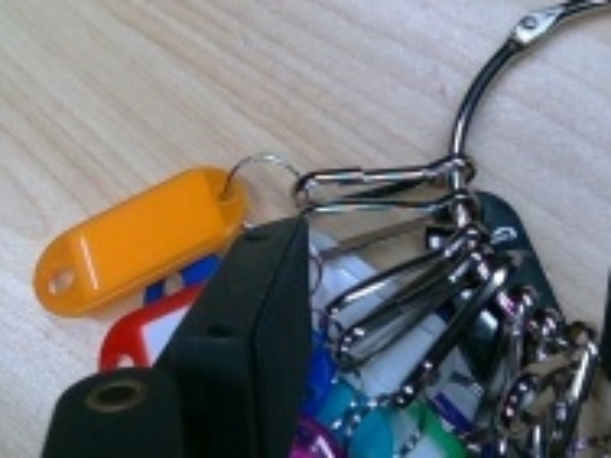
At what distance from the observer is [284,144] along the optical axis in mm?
160

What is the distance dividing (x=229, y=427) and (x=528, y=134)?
0.346 feet

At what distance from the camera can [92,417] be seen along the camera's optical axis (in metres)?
0.07

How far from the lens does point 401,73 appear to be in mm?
159

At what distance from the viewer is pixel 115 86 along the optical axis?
0.17 metres

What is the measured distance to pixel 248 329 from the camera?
0.248 feet

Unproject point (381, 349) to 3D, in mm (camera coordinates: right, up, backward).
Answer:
(15, -23, -135)

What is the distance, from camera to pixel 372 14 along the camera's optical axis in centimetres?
16.3

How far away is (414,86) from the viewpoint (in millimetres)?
158

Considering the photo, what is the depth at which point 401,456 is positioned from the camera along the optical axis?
0.14m

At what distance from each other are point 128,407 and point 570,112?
4.76 inches

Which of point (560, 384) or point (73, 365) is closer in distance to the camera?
point (560, 384)

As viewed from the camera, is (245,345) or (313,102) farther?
(313,102)

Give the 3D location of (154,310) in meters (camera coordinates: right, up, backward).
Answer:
(-0.030, -0.017, -0.149)

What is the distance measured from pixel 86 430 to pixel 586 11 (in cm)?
14.1

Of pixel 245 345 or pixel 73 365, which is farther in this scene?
pixel 73 365

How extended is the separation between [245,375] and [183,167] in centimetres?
9.5

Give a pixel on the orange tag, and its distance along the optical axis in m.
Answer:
(134, 238), 0.152 m
